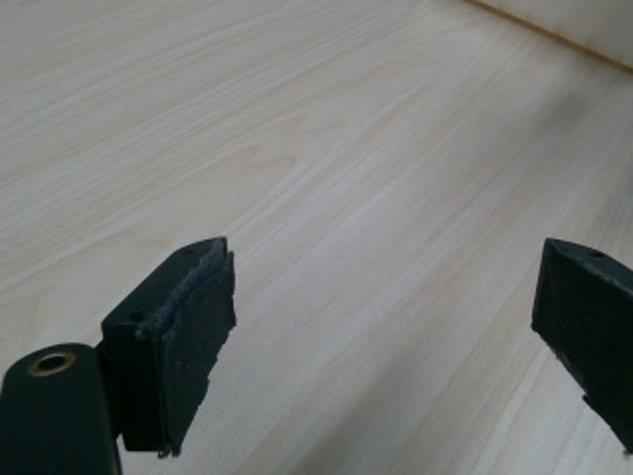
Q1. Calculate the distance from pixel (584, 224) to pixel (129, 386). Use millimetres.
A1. 224 millimeters

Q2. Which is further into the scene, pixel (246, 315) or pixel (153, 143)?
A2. pixel (153, 143)

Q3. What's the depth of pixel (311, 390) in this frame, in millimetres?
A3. 163 millimeters

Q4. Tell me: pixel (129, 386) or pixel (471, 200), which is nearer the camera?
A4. pixel (129, 386)

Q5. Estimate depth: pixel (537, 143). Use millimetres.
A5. 250 millimeters

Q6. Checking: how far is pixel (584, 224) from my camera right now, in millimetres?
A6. 213 millimeters

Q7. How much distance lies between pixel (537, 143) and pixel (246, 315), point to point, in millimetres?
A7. 197 millimeters

